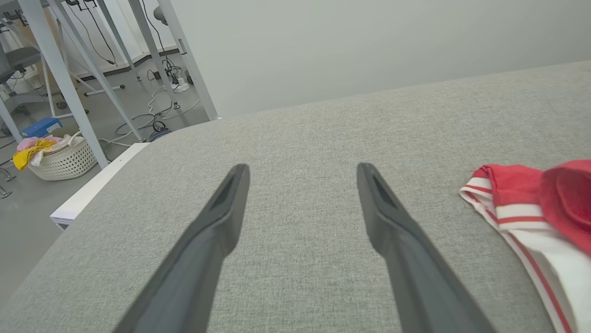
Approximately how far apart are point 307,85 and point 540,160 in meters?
0.512

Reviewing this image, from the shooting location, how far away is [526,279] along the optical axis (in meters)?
0.165

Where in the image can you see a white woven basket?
(64,165)

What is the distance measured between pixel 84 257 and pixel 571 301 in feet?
1.240

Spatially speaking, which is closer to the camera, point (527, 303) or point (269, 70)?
point (527, 303)

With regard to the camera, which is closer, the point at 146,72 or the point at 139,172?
the point at 139,172

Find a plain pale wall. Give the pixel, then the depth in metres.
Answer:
[381,19], 0.551 metres

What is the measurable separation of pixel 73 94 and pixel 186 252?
1.143 m

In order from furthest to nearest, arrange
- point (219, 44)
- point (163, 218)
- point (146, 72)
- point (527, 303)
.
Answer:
1. point (146, 72)
2. point (219, 44)
3. point (163, 218)
4. point (527, 303)

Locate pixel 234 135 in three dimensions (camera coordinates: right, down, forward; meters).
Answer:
(-0.087, -0.045, 0.389)

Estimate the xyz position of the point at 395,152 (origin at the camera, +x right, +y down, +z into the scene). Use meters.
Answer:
(0.101, -0.014, 0.274)

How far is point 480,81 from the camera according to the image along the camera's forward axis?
37.5cm

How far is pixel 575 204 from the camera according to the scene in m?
0.159

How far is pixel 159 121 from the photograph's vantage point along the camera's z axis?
1.508 meters

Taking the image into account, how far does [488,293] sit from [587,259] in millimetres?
54

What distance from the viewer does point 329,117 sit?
14.51 inches

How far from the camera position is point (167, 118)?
1.526 metres

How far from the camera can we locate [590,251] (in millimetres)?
143

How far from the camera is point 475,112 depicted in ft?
0.990
